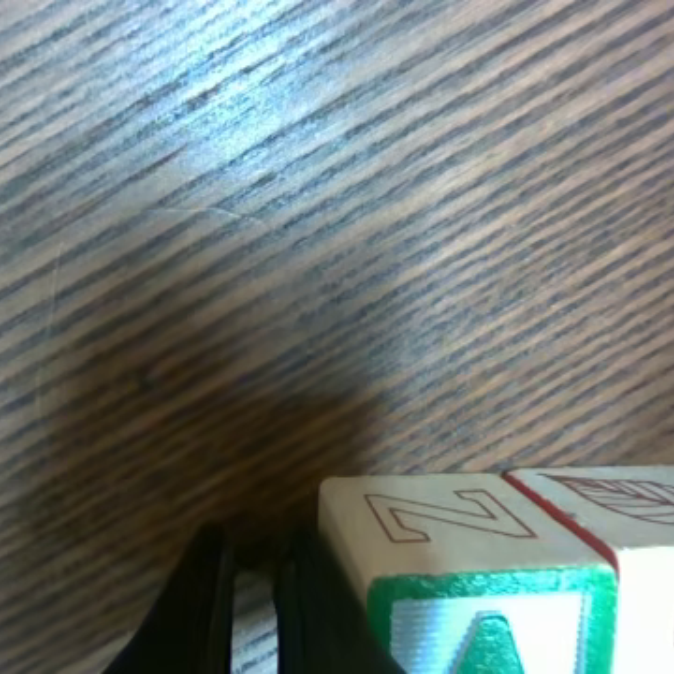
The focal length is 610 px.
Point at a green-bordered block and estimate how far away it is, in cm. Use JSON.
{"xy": [485, 590], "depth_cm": 6.9}
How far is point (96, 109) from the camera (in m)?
0.09
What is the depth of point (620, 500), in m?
0.08
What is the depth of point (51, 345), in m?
0.09
